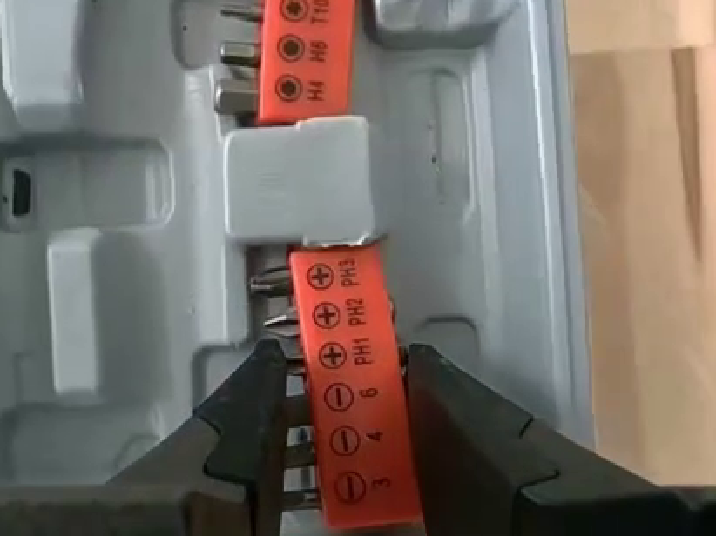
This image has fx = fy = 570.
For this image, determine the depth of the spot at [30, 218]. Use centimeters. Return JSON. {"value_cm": 10.1}
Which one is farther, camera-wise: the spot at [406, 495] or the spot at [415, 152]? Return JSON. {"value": "spot at [415, 152]"}
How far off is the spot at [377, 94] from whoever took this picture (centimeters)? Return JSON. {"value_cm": 10.7}
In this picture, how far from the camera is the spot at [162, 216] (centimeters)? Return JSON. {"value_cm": 10.3}
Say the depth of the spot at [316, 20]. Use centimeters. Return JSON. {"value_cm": 9.6}
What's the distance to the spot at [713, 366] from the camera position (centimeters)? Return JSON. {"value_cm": 12.5}
